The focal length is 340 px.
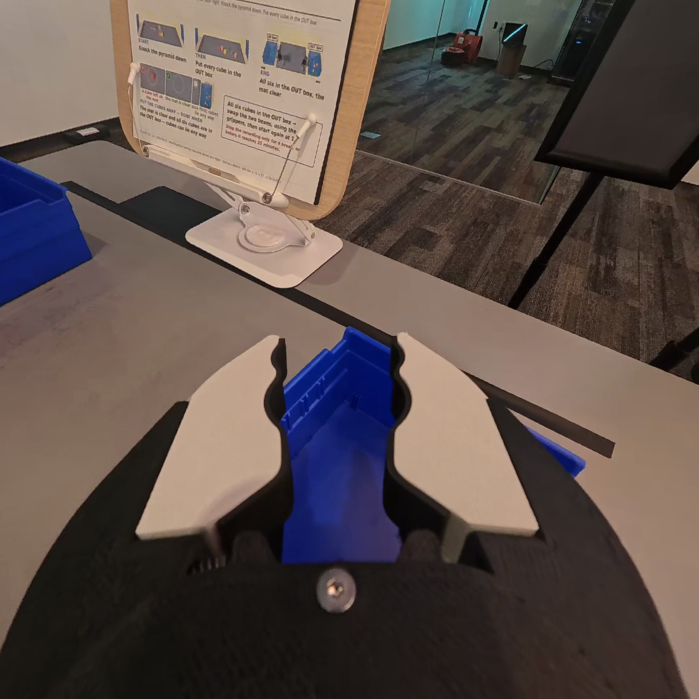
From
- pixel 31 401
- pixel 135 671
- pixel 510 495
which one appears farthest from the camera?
pixel 31 401

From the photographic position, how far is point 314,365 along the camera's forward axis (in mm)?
280

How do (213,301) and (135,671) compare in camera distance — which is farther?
(213,301)

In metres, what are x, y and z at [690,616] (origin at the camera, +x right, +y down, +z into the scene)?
(0.277, 0.218, 0.277)

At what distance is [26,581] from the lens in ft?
0.809

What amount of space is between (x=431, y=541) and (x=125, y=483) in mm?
62

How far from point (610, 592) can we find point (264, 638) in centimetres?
5.4

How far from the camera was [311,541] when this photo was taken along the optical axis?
0.924 feet

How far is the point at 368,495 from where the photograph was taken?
0.311 meters

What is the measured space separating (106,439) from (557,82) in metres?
7.090

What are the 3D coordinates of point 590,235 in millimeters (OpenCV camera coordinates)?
(1531, -722, 2189)

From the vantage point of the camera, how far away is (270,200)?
0.373 metres

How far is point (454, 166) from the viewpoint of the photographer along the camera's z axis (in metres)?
2.752

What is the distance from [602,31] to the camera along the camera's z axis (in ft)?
1.691

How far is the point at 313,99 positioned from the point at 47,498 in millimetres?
442

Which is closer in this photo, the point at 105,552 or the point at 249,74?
the point at 105,552

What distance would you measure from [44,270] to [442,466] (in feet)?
1.903

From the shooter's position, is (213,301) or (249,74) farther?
(213,301)

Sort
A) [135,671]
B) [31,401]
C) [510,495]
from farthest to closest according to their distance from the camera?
[31,401], [510,495], [135,671]

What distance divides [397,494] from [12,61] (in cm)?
344.3

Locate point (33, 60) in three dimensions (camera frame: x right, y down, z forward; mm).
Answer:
(-2042, -1869, 2152)

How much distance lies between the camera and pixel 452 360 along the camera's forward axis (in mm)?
433

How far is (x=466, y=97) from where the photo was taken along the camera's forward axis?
4269 mm
